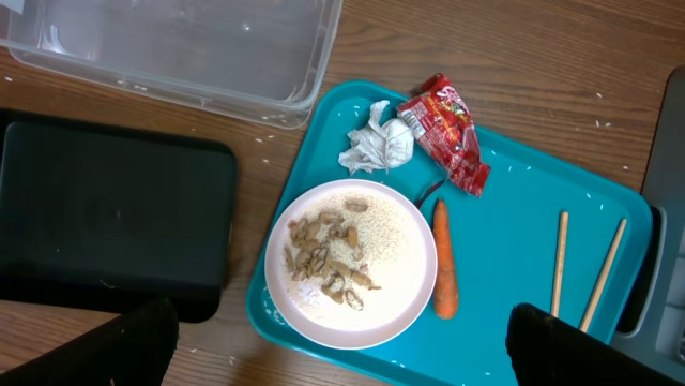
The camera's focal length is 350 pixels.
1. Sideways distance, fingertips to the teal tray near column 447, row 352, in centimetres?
Right 12.3 centimeters.
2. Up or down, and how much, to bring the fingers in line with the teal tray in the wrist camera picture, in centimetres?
Down 27.4 centimeters.
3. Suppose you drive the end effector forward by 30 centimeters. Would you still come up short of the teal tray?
No.
